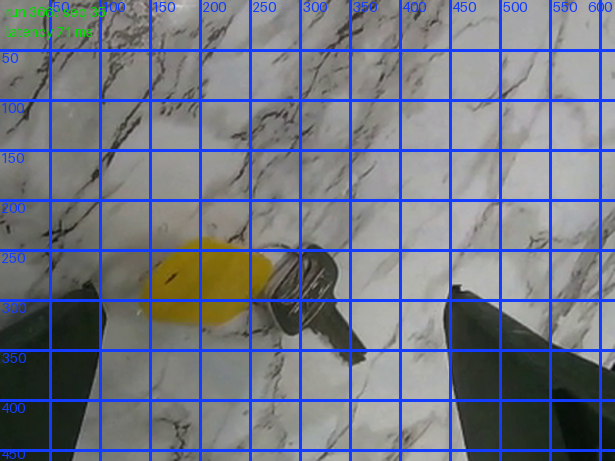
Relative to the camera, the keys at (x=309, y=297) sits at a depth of 192 mm.
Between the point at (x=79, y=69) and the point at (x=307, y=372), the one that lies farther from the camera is the point at (x=307, y=372).
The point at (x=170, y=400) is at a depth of 177 mm.
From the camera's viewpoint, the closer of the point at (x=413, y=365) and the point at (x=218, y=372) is the point at (x=218, y=372).
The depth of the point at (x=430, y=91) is 194 mm.
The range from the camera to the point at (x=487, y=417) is 119 mm.
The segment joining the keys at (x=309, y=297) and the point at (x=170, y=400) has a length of 47 mm.
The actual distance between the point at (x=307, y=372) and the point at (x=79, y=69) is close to 114 mm.
